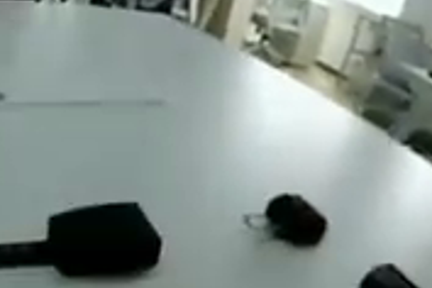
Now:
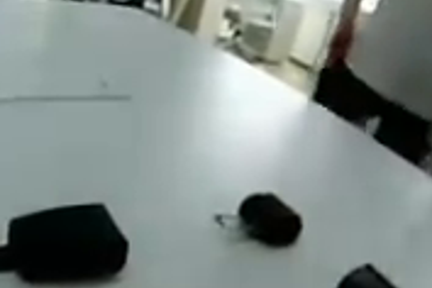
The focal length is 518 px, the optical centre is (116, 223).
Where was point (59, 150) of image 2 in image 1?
[93, 151]
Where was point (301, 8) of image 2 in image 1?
[327, 12]
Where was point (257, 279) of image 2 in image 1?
[283, 276]
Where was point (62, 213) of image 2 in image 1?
[99, 211]
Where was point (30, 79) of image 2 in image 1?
[63, 83]
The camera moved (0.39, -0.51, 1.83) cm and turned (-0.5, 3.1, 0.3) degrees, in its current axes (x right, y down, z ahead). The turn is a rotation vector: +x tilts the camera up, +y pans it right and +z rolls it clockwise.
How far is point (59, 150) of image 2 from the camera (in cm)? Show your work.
Match in image 1: (93, 151)
Lens distortion: small
Without the rotation = (93, 151) rotated by (0.5, -3.1, -0.3) degrees = (64, 146)
Shift in x = 64 − 59 = 5 px, too small to triangulate
Depth ≈ 49.7 cm
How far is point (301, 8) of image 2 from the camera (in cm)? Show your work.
Match in image 1: (327, 12)
Lens distortion: too large to triangulate
Depth ≈ 393.7 cm
